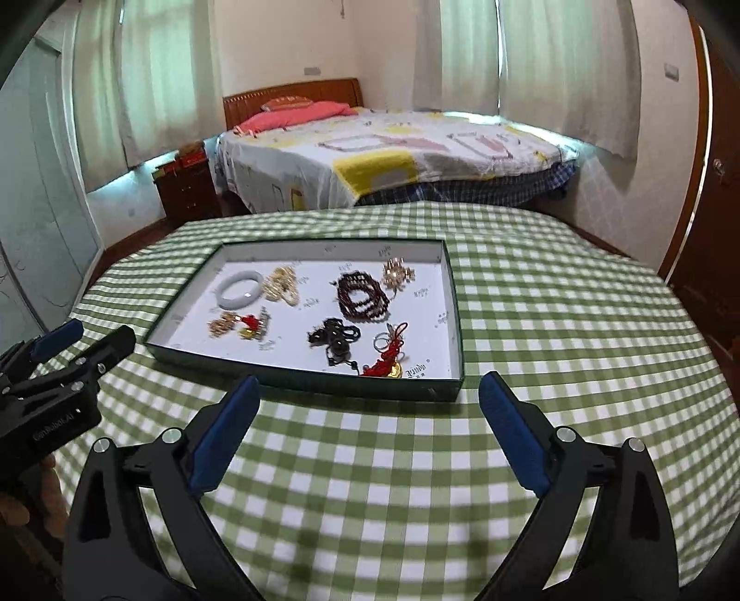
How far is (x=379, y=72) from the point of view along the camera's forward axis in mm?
2072

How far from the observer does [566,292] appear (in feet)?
1.037

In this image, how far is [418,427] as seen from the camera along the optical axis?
20.7 centimetres

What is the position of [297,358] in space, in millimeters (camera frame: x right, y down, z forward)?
(-71, 58, 266)

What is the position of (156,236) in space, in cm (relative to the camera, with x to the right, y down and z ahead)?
(-179.8, -51.7, 185.9)

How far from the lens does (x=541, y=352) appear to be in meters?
0.249

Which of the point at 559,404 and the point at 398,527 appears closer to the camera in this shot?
the point at 398,527

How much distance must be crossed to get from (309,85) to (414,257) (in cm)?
267.3

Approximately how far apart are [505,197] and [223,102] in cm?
230.0

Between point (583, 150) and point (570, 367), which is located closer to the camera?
point (570, 367)

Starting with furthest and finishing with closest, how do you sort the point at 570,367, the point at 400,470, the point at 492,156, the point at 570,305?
the point at 492,156 → the point at 570,305 → the point at 570,367 → the point at 400,470

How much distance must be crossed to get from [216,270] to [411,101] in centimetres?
228.9

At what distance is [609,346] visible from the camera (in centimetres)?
24.1

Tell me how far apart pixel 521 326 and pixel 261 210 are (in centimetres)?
122.8

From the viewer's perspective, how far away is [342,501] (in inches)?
6.46

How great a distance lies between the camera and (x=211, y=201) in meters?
1.907

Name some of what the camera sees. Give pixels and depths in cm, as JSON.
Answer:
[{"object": "red-corded charm", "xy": [386, 358], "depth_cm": 24.1}, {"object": "tray", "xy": [456, 324], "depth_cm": 25.0}]

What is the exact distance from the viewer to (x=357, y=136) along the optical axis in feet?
2.927
